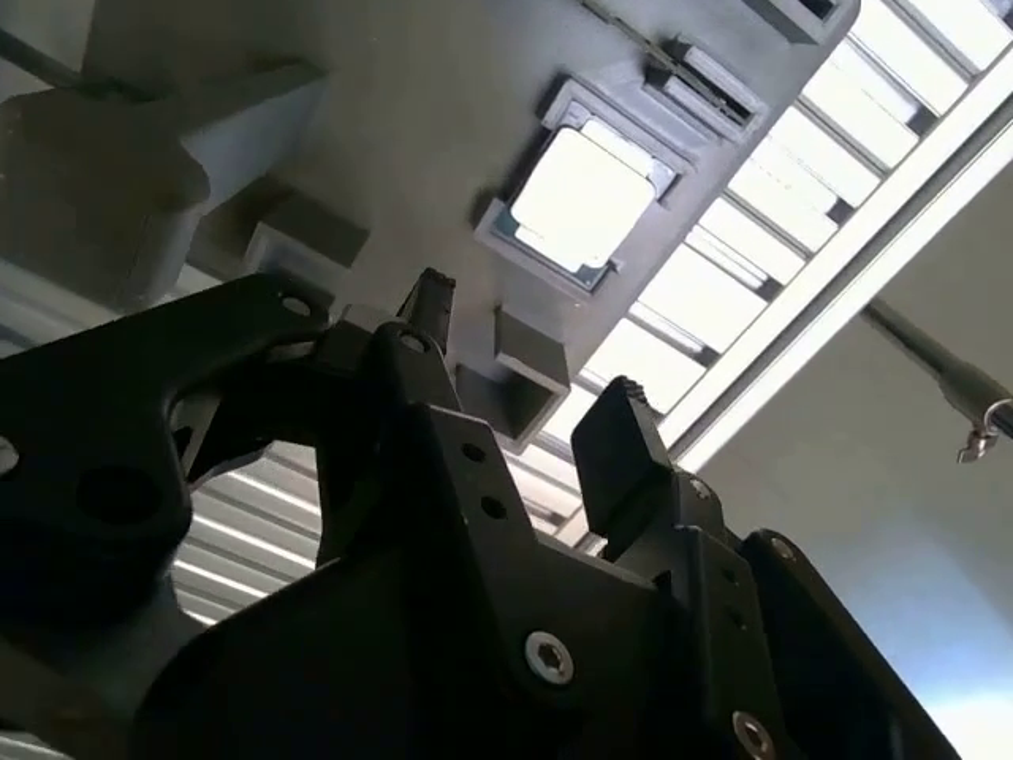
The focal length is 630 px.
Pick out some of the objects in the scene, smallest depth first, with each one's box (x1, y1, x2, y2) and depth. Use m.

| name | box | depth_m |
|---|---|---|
| gray plastic block | [244, 193, 369, 304] | 0.212 |
| gray square holder | [475, 78, 693, 302] | 0.215 |
| metal rod | [0, 28, 82, 87] | 0.218 |
| white square block | [511, 128, 655, 272] | 0.226 |
| gray plastic block | [456, 309, 570, 451] | 0.238 |
| metal rod | [864, 299, 958, 380] | 0.493 |

